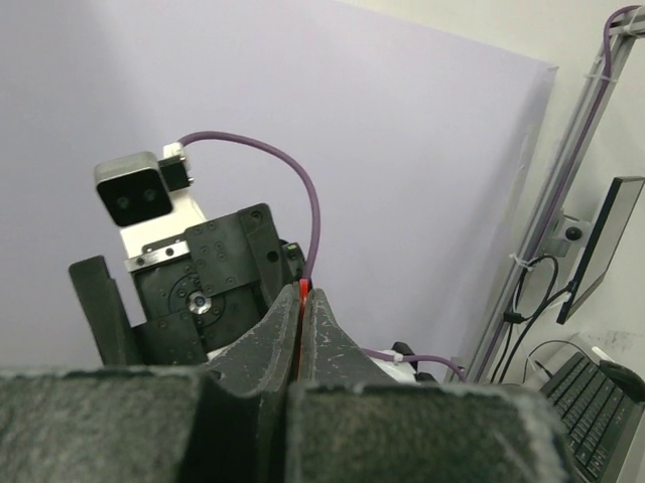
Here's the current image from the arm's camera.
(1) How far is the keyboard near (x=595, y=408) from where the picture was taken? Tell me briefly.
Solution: The depth is 72.3 centimetres.
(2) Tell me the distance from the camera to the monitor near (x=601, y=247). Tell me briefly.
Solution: Looks like 61.1 centimetres.
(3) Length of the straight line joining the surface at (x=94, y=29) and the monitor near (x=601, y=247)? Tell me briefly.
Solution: Straight line: 82.0 centimetres.
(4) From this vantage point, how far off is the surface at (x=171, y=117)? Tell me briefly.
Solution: Maybe 71.3 centimetres.
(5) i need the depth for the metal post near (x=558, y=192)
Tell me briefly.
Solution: Around 69.2 centimetres.
